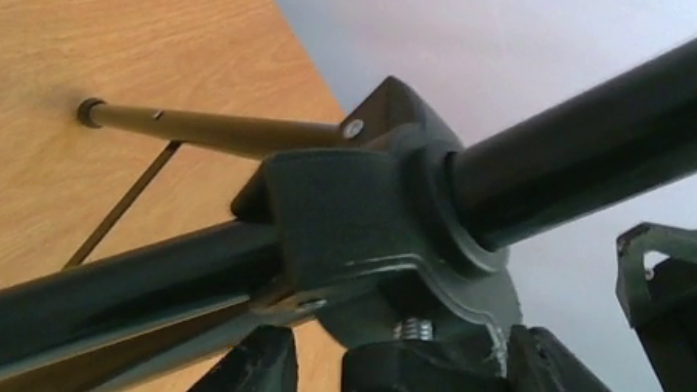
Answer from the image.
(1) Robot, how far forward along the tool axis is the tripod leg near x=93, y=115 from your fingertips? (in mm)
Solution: It's 260 millimeters.
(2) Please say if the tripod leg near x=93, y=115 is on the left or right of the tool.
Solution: Left, judging by the image.
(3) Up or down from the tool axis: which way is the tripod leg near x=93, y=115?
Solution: The gripper should go down.
